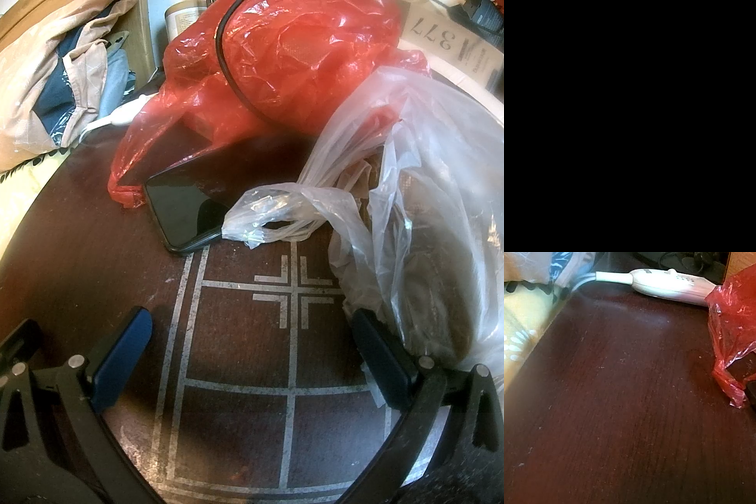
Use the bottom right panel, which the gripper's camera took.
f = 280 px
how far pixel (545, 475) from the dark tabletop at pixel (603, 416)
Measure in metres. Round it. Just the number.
0.04

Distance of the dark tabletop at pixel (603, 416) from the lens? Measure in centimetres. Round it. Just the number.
14

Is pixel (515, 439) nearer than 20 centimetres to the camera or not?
Yep

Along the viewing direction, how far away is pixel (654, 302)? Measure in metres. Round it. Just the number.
0.28

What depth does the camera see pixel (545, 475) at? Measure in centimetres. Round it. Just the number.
11

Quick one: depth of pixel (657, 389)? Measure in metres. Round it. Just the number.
0.16

